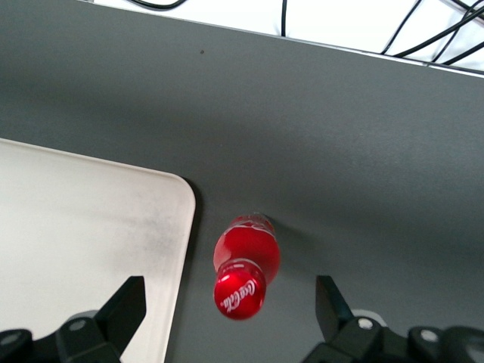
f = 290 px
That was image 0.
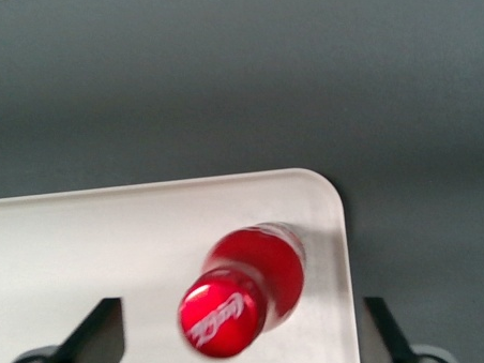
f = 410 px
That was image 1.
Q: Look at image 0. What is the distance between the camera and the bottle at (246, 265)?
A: Roughly 16.1 cm.
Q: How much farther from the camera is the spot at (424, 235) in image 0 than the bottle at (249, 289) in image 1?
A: 18.0 cm.
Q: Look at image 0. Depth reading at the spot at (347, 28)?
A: Roughly 33.2 cm.
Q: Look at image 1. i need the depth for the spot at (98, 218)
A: Roughly 33.8 cm.
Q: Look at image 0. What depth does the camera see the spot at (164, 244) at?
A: Roughly 33.3 cm.
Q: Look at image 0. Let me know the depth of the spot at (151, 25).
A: Roughly 33.6 cm.
